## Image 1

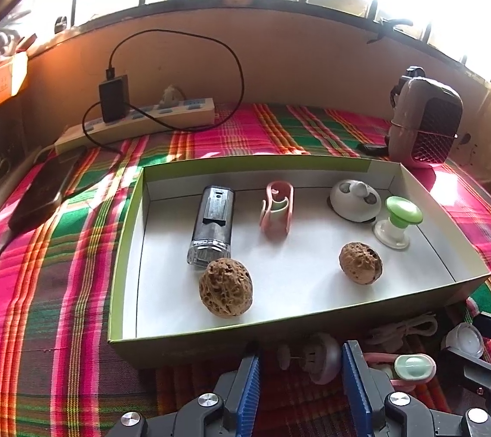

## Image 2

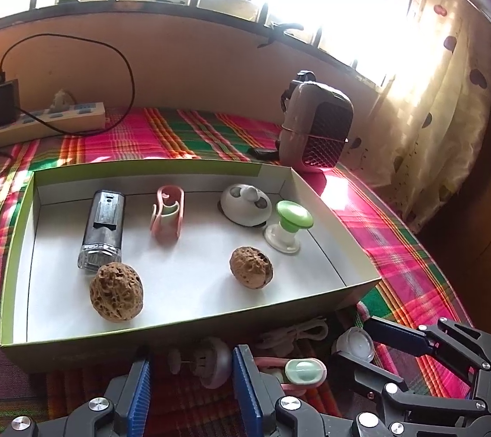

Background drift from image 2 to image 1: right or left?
Right.
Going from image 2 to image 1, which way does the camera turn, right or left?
Left.
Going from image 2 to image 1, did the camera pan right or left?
Left.
